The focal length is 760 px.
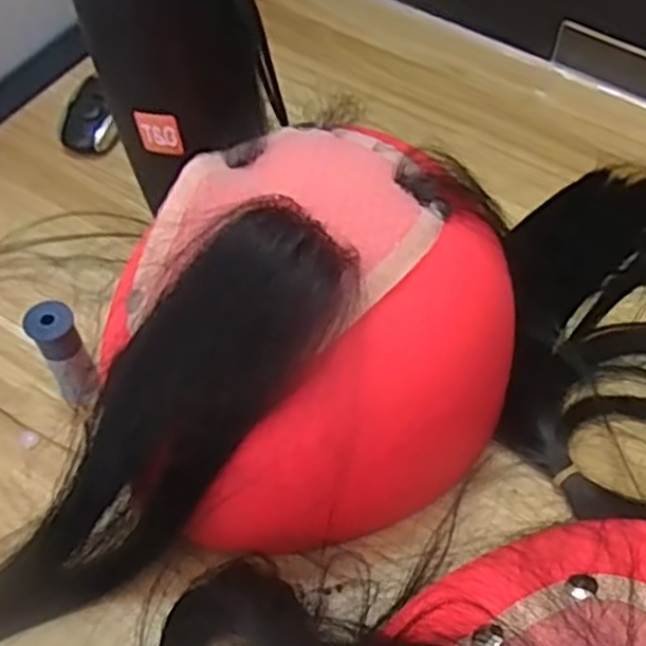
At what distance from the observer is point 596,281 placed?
430 millimetres

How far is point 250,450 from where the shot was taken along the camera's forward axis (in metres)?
0.273

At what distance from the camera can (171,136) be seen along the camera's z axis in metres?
0.370

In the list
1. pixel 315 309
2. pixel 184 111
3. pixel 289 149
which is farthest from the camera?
pixel 184 111

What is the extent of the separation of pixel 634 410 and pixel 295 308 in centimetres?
20.3

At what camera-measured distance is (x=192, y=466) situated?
0.284 meters

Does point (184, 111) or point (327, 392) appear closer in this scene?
point (327, 392)

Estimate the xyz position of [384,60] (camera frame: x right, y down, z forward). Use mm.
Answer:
(43, -167, 557)

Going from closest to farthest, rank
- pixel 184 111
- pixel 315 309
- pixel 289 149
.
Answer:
pixel 315 309 < pixel 289 149 < pixel 184 111

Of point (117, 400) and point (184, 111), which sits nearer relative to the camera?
point (117, 400)

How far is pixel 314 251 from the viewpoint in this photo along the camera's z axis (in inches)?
10.67

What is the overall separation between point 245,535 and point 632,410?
210 mm

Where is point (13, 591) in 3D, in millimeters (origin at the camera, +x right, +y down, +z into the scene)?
(-131, 114, 311)

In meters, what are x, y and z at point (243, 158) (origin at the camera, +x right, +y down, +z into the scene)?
(-0.029, -0.059, 0.311)

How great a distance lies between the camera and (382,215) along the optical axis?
0.960 feet

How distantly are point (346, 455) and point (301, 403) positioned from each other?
0.085 feet

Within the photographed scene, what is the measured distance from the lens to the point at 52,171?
0.497m

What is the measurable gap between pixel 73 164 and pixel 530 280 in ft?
0.929

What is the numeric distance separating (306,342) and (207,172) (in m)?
0.078

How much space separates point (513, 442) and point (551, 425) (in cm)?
2.2

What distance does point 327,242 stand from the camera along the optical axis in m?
0.274

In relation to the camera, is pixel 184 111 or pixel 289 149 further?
pixel 184 111

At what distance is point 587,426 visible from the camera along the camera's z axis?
36.8 centimetres
